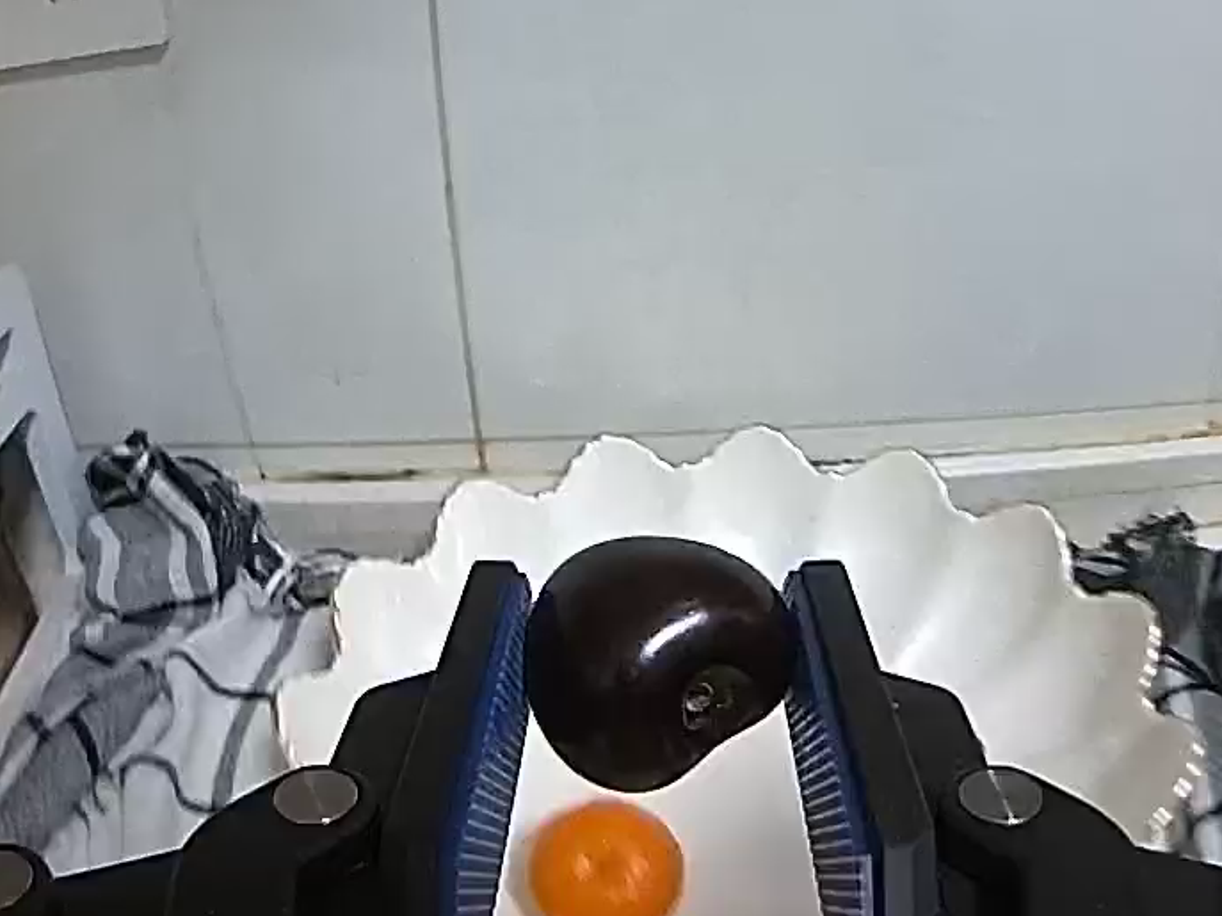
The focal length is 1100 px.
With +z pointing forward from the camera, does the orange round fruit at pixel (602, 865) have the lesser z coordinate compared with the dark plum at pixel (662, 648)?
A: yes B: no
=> B
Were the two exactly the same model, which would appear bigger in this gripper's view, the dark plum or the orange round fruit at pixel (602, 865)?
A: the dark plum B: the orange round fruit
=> A
